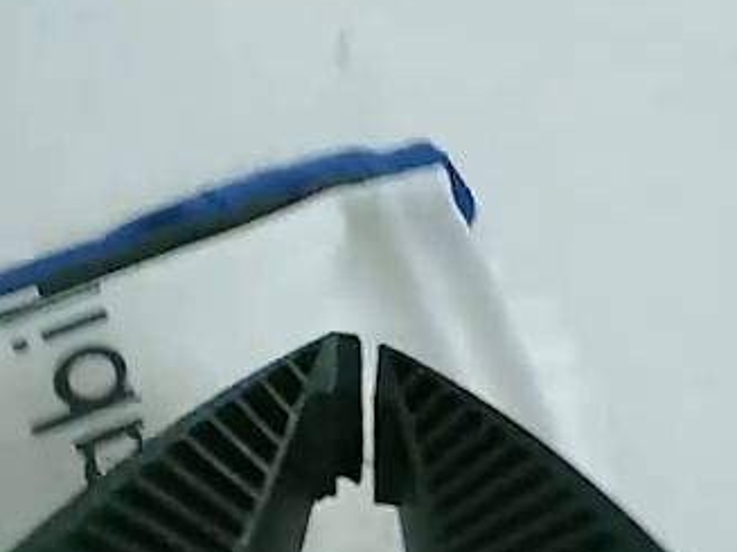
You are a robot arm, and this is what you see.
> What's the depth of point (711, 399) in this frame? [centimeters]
around 26.2 centimeters
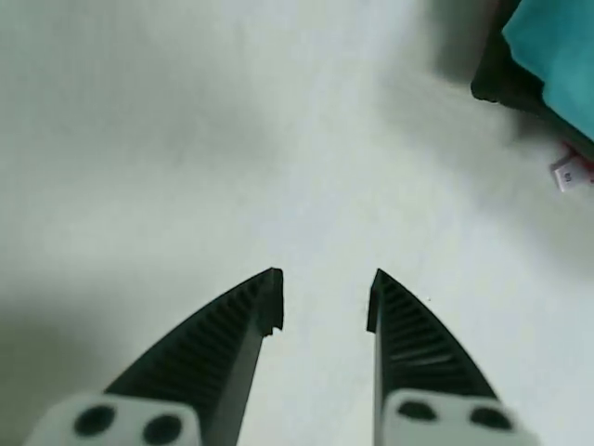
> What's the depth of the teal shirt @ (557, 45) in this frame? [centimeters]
around 14.2 centimeters
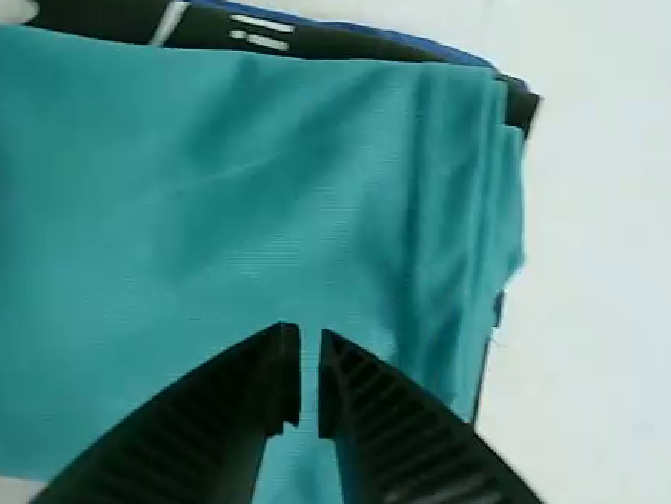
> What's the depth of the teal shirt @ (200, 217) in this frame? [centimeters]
around 20.0 centimeters
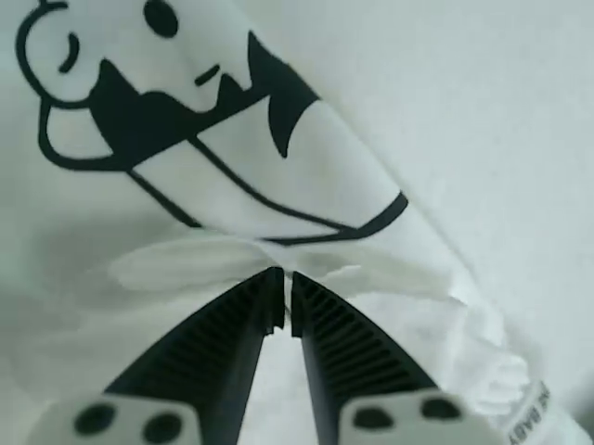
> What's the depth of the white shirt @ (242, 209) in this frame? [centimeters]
around 13.8 centimeters
